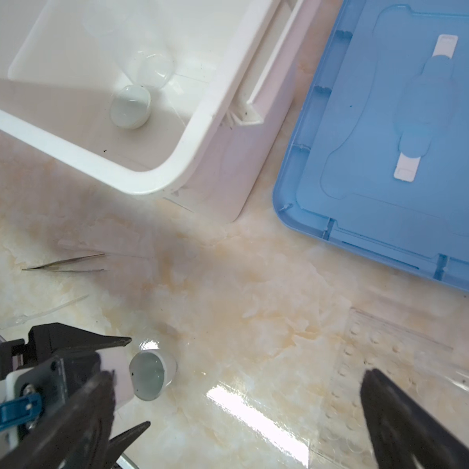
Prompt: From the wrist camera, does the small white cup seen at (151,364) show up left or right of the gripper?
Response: left

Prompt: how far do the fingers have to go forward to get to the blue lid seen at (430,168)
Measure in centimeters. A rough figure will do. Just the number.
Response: 20

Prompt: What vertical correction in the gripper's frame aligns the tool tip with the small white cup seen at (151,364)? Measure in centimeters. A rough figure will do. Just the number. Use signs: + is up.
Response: -15

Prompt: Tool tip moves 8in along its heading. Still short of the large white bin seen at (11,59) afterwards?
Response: Yep.

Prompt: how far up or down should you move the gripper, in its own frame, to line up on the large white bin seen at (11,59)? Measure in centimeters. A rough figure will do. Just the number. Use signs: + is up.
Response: 12

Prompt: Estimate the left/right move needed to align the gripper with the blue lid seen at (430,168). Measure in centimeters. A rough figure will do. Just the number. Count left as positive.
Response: -20

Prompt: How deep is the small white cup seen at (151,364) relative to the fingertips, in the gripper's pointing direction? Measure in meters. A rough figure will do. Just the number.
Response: 0.12

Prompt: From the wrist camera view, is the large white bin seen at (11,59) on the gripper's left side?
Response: Yep.

